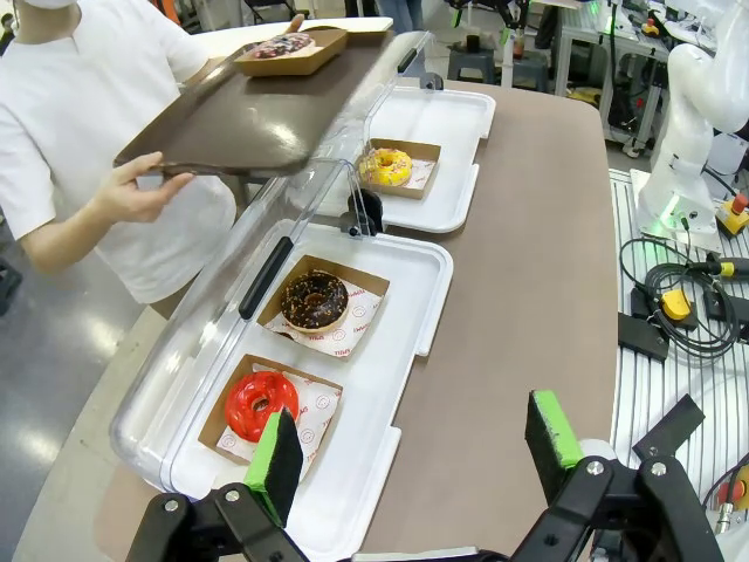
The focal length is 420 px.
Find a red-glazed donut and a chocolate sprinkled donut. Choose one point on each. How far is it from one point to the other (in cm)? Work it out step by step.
Red-glazed donut: at (263, 392), depth ≈ 48.6 cm
Chocolate sprinkled donut: at (316, 297), depth ≈ 57.2 cm
Offset in the image plane ≈ 12.4 cm
Depth offset = 57.2 - 48.6 = 8.6 cm
Straight-line distance = √(offset in the image plane² + depth offset²) = √(12.4² + 8.6²) = 15.1 cm
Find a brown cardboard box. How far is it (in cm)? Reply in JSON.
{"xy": [214, 426], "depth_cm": 47.7}
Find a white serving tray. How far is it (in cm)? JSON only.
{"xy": [336, 498], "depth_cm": 43.0}
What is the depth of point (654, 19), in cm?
164.3
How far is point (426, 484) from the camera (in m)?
0.438
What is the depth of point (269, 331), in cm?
57.2
